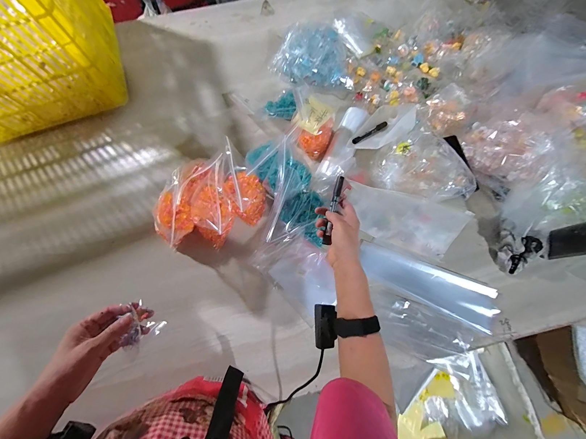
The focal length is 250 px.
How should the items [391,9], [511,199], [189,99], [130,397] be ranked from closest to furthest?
[130,397] → [511,199] → [189,99] → [391,9]

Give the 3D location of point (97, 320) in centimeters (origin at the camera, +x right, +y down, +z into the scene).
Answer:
(-28.1, 14.5, 35.5)

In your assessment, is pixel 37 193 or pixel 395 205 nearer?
pixel 395 205

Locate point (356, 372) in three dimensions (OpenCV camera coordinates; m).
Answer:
(0.088, 0.213, 0.343)

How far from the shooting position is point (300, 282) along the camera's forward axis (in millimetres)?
568

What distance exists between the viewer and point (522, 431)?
2.893 feet

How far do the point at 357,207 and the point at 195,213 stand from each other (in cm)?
36.3

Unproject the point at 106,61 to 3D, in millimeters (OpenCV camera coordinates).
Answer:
(-513, -434, 678)

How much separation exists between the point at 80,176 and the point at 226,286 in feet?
1.624

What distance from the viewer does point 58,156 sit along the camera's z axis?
66.9 cm

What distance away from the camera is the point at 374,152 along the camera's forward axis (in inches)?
23.64

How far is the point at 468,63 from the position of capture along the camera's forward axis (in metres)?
0.675

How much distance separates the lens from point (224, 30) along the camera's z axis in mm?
816

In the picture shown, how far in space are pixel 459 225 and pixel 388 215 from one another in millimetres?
149

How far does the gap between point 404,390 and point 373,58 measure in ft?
3.249

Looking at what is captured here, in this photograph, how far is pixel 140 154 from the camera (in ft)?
2.240

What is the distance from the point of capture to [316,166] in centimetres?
65.8

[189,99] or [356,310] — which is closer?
[356,310]

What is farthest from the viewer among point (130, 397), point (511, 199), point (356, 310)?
point (511, 199)

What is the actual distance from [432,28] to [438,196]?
558 millimetres

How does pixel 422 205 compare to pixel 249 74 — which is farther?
pixel 249 74

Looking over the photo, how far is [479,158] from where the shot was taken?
0.606 m

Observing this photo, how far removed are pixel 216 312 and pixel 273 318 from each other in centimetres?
13.1
